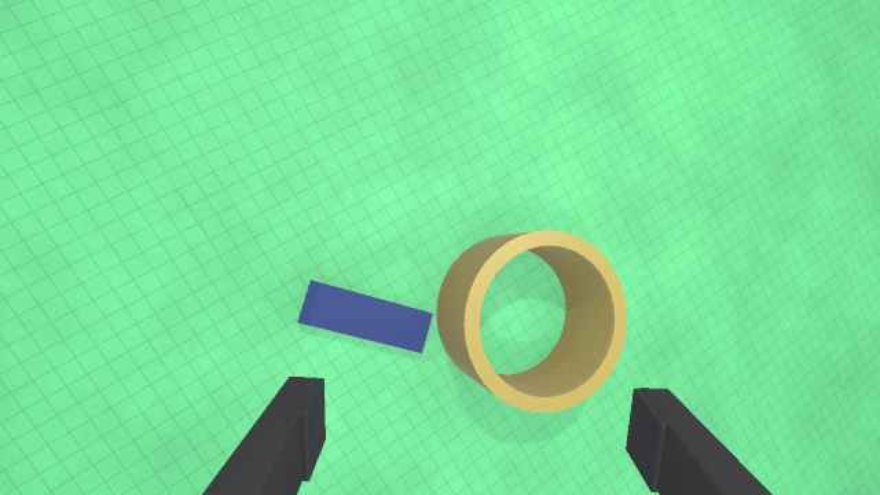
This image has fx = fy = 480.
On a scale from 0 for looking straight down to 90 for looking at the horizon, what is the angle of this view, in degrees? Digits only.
17

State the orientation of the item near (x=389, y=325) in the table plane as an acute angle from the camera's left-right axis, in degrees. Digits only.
16

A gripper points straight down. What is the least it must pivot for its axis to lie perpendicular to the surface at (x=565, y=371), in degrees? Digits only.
90

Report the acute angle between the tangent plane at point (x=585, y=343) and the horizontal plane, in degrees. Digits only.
90

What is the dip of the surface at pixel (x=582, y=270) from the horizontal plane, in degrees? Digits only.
90

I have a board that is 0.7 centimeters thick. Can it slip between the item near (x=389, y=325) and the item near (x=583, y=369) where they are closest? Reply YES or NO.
NO.

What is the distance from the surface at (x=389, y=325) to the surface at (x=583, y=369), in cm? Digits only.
10.7

